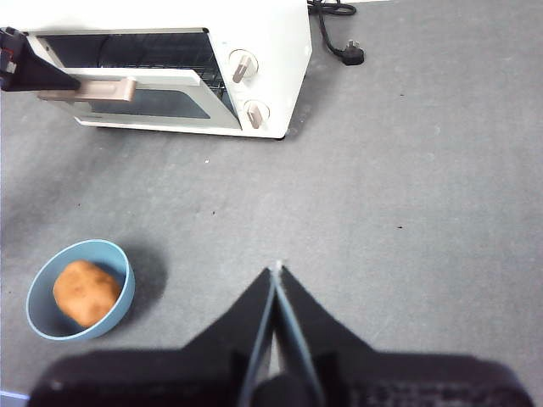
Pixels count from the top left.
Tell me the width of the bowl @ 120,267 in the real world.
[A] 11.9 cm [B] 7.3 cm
A
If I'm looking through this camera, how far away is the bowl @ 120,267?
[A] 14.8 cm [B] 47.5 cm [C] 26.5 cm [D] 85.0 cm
B
